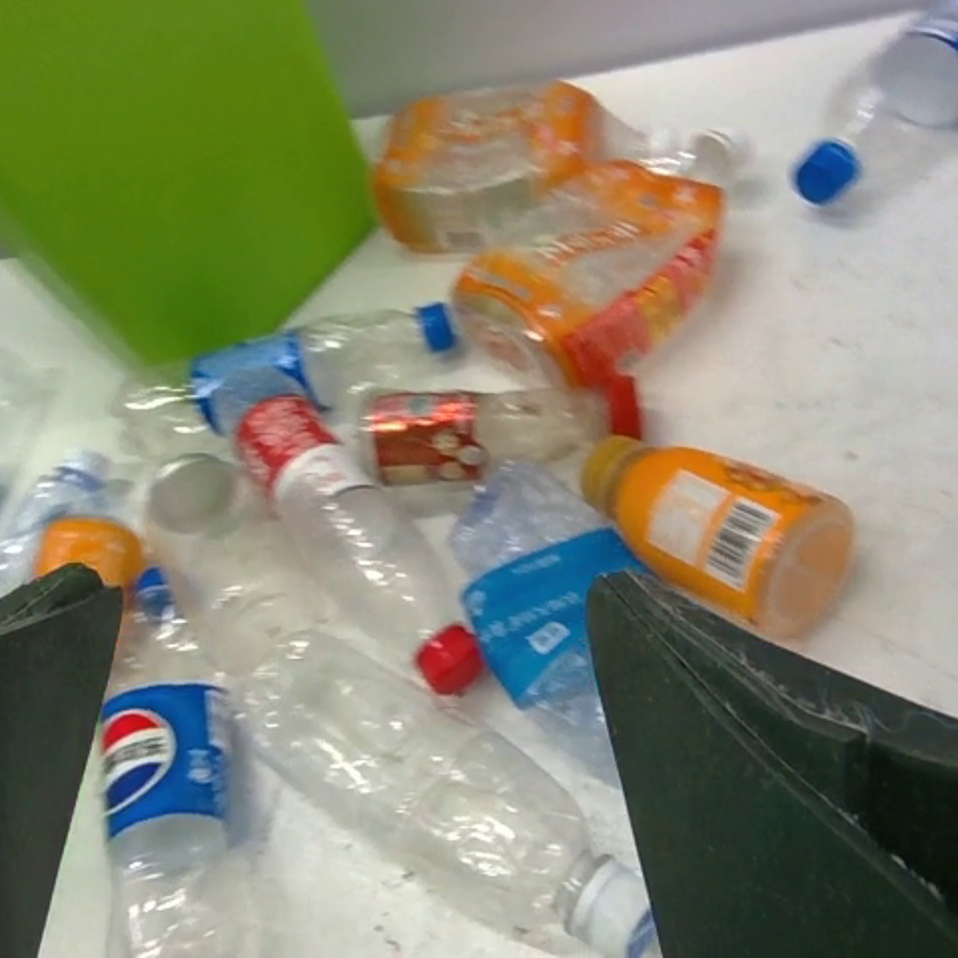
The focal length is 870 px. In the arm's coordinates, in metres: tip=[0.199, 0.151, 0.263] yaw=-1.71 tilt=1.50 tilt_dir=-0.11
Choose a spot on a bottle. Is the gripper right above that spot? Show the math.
Bottle: at (739, 533)
Going straight down, the gripper lands at: (601, 859)
Gap right in the image ≈ 0.077 m
Gap up in the image ≈ 0.111 m
Image right, in the arm's axes = (cos(yaw), sin(yaw)) = (cos(-1.71), sin(-1.71)) = (-0.139, -0.990)
Image up, in the arm's axes = (-sin(yaw), cos(yaw)) = (0.990, -0.139)
Move = gap right × image right + gap up × image up = 0.077 × (-0.139, -0.990) + 0.111 × (0.990, -0.139) = (0.099, -0.092) m
Target = tip + move = (0.199, 0.151) + (0.099, -0.092) = (0.298, 0.059) m
Length of the move = √(0.099² + (-0.092)²) = 0.135 m
Lined up (within 0.02 m)? 0.135 ≥ 0.02, so no
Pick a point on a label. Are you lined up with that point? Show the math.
Label: at (162, 719)
Going straight down, the gripper lands at: (601, 859)
Gap right in the image ≈ -0.202 m
Gap up in the image ≈ 0.083 m
Image right, in the arm's axes = (cos(yaw), sin(yaw)) = (cos(-1.71), sin(-1.71)) = (-0.139, -0.990)
Image up, in the arm's axes = (-sin(yaw), cos(yaw)) = (0.990, -0.139)
Move = gap right × image right + gap up × image up = -0.202 × (-0.139, -0.990) + 0.083 × (0.990, -0.139) = (0.110, 0.188) m
Target = tip + move = (0.199, 0.151) + (0.110, 0.188) = (0.309, 0.339) m
Length of the move = √(0.110² + 0.188²) = 0.218 m
Lined up (within 0.02 m)? 0.218 ≥ 0.02, so no
